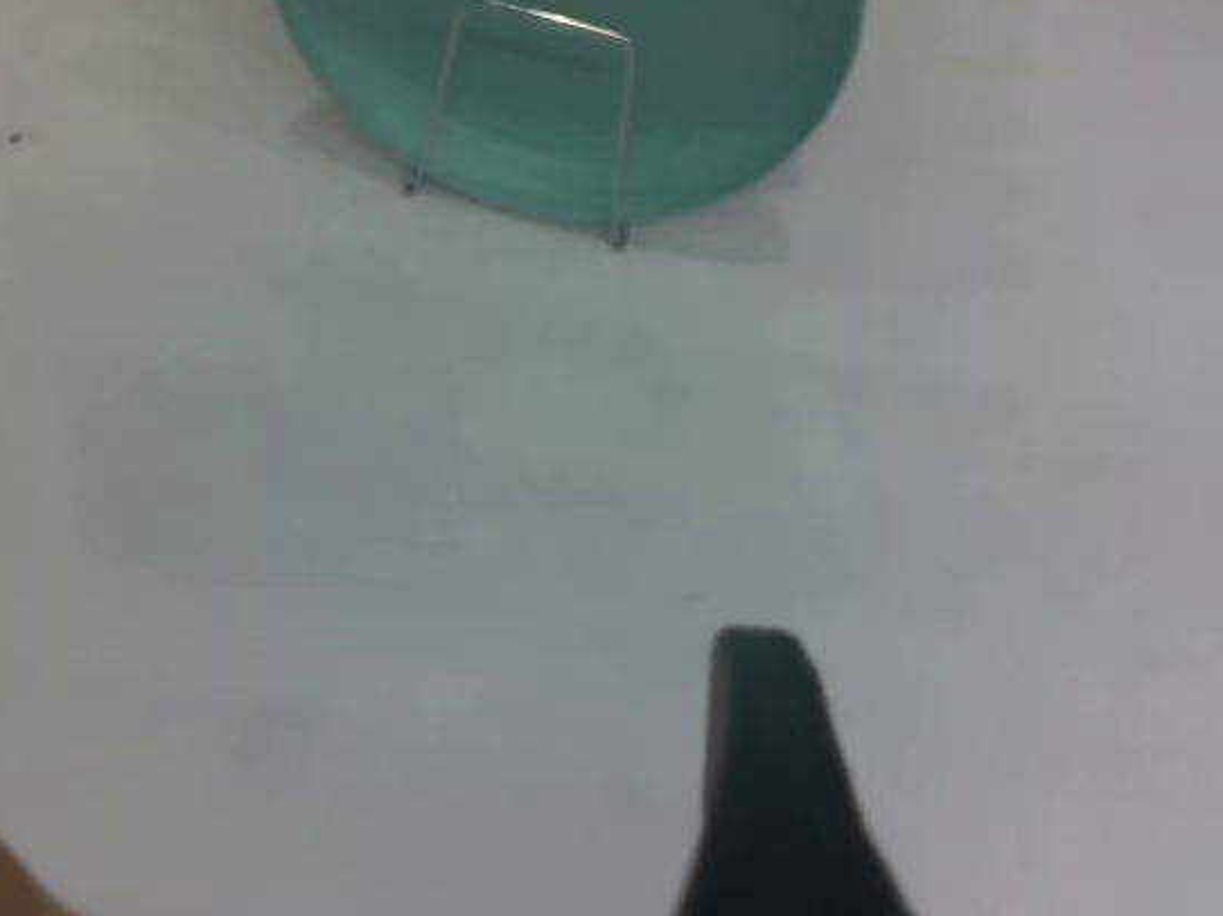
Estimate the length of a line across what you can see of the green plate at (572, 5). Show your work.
Actual span ~ 20.9 cm
Edges: (292, 41), (858, 41)
Span in the image = 858 - 292 = 566 px
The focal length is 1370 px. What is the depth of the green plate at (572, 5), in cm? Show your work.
Distance = focal length * actual span / span in the image = 1370 * 20.9 / 566 = 50.6 cm
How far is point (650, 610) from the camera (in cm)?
45.7
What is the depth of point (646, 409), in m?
0.498
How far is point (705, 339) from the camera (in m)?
0.518
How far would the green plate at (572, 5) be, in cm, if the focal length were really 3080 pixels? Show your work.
Distance = focal length * actual span / span in the image = 3080 * 20.9 / 566 = 113.7 cm
